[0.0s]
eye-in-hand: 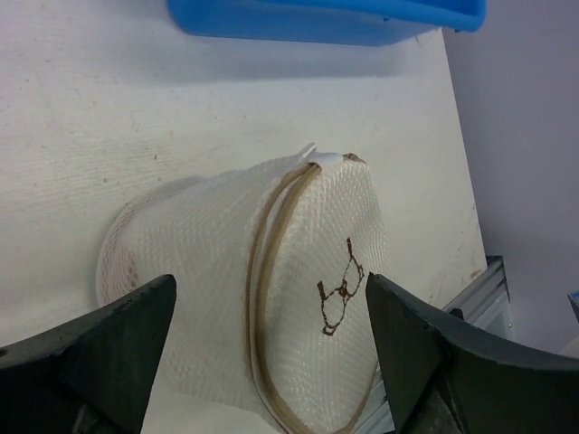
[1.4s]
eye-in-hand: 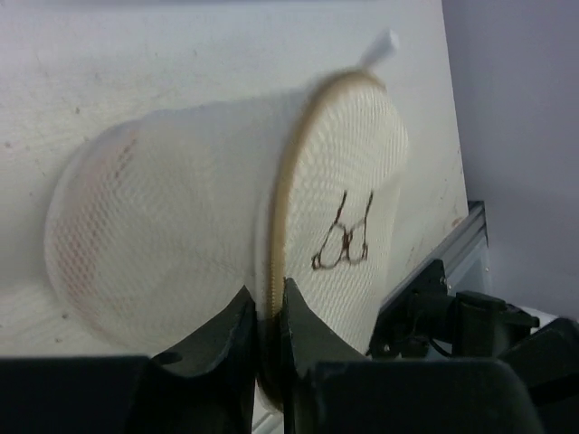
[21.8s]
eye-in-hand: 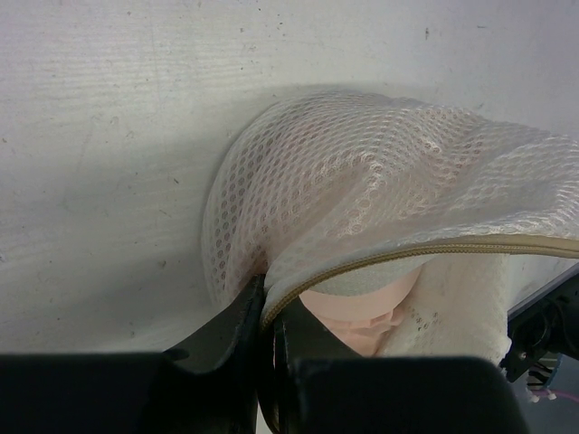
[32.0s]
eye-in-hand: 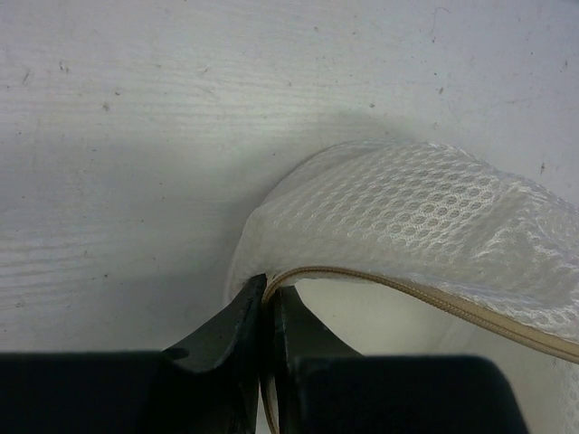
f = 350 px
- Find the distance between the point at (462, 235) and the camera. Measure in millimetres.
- roughly 164 millimetres
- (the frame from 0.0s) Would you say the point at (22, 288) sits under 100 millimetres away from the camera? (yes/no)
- no
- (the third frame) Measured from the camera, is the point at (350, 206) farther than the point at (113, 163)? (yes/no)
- no
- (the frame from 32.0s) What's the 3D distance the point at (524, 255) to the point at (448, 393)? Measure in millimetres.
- roughly 160 millimetres
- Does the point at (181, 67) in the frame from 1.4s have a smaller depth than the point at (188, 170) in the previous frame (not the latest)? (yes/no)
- no
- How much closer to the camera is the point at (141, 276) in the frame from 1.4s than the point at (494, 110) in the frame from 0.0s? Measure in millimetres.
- 432 millimetres
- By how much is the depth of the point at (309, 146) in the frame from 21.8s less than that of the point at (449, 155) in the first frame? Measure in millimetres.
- 447 millimetres
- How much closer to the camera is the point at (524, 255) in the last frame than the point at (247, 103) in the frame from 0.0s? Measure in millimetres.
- 193 millimetres
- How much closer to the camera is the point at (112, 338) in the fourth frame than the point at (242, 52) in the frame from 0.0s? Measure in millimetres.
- 205 millimetres
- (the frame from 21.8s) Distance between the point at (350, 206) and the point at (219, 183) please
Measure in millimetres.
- roughly 72 millimetres
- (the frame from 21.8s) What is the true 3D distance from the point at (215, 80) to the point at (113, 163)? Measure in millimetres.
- roughly 60 millimetres
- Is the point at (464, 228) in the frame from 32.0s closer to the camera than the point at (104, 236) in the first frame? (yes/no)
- yes
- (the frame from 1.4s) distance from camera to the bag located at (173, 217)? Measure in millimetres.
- roughly 187 millimetres
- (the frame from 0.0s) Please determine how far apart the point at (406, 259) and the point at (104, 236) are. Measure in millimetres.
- roughly 391 millimetres
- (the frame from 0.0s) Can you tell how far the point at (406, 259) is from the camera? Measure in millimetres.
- roughly 508 millimetres
